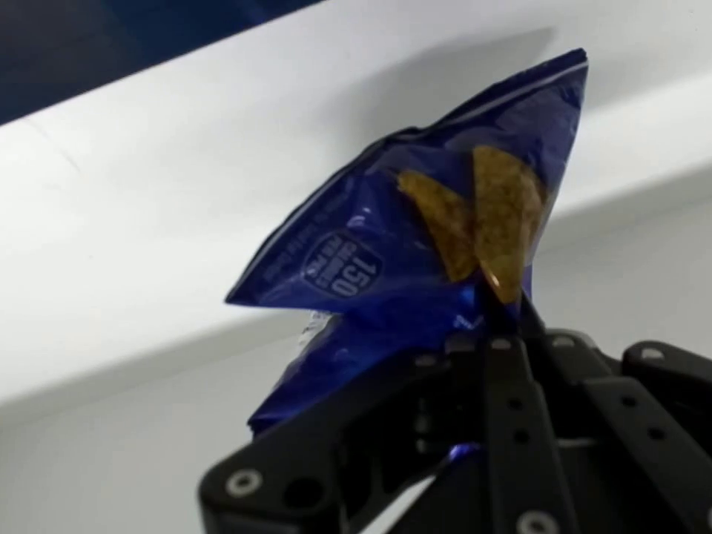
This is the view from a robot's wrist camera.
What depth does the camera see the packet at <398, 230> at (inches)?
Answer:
About 5.7 in.
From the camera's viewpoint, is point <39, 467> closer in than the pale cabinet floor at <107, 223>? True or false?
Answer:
false
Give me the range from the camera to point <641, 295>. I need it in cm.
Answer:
I'd say 40.8 cm.
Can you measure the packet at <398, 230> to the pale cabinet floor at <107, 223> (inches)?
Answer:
The distance is about 6.1 in.
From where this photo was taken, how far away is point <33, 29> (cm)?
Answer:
It's about 18.9 cm away.
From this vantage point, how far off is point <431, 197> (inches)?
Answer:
Looks like 5.7 in.
